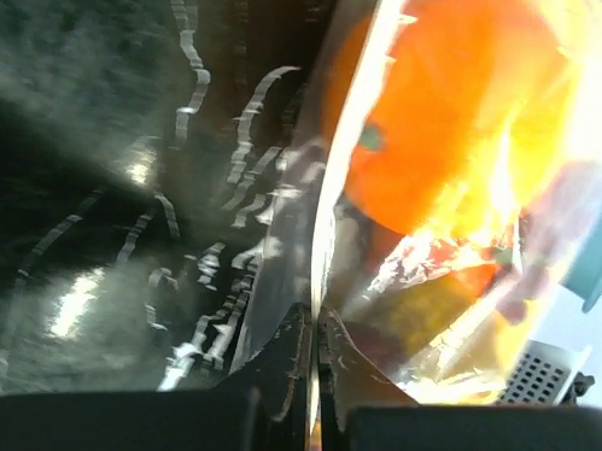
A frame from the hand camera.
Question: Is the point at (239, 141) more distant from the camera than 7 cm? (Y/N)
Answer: Y

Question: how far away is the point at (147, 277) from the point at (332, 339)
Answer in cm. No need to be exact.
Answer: Roughly 6 cm in a straight line.

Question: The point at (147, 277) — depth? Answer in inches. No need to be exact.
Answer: Close to 5 in.

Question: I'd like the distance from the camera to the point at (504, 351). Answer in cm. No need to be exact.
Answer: Looks like 25 cm.

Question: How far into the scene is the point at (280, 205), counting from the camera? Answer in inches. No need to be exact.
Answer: Somewhere near 7 in.

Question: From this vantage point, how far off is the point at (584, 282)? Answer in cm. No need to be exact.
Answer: About 68 cm from the camera.

